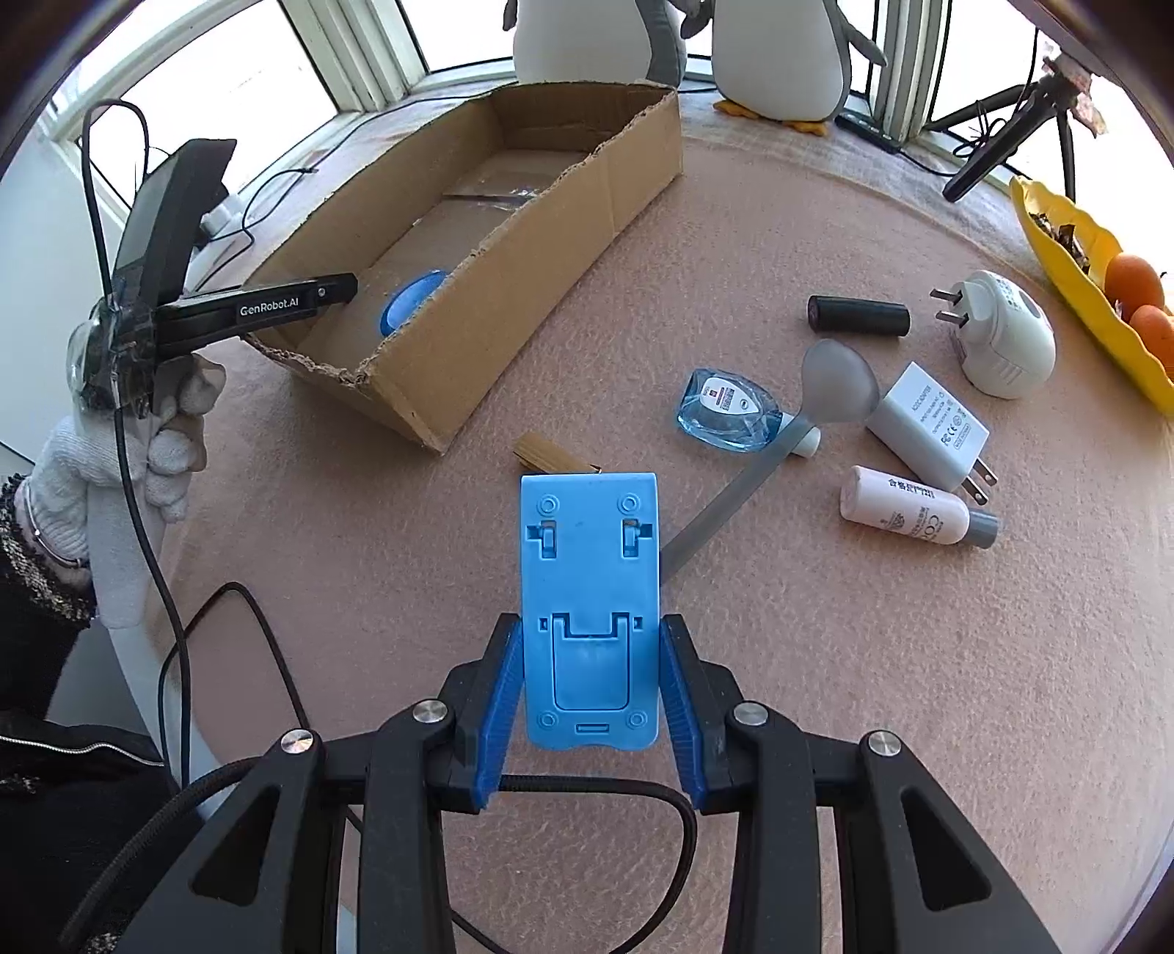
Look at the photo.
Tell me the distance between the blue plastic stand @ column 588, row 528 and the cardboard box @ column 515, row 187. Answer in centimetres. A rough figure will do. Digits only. 27
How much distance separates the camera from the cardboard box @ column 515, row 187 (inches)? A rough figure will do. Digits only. 10
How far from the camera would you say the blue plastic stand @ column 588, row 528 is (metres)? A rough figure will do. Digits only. 0.12
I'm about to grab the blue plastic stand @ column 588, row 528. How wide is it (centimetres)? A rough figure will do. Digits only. 3
